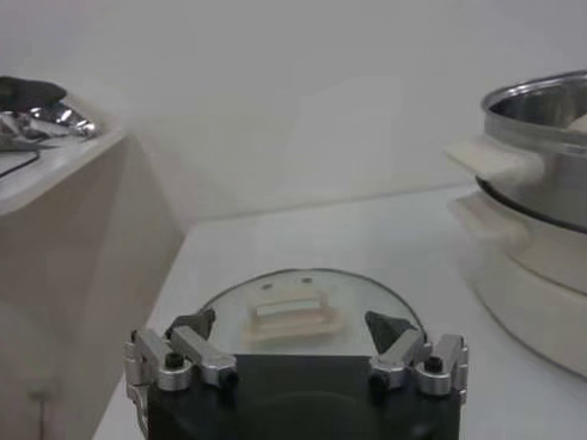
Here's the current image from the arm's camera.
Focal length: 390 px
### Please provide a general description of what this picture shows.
A two-jawed gripper is positioned in front of a round transparent lid with a pale handle on a white surface, with a stacked pot or steamer to the right and a shelf holding shiny items to the left.

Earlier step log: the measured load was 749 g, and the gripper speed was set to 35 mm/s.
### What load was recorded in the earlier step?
749 g

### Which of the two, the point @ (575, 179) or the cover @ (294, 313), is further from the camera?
the cover

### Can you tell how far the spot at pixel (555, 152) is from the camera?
11.5 inches

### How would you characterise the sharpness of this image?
Somewhat soft and blurry

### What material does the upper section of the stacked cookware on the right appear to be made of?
Metal, possibly stainless steel

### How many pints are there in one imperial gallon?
Eight pints

